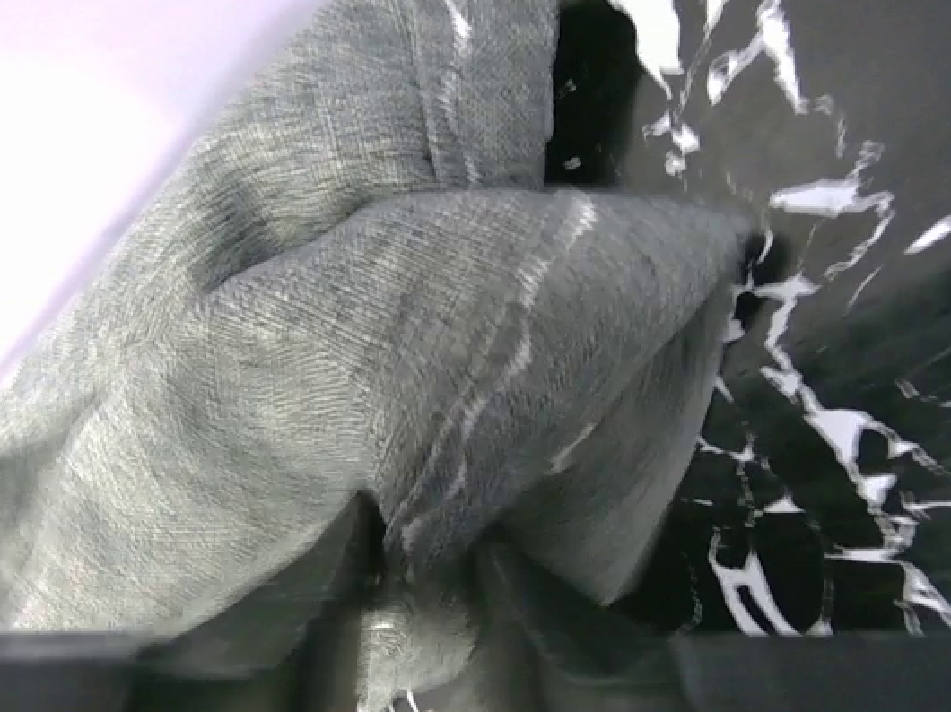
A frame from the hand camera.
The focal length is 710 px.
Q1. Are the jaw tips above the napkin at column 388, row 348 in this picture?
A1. No.

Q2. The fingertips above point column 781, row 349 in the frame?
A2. No.

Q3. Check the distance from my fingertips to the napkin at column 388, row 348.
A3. 1.6 inches in a straight line.

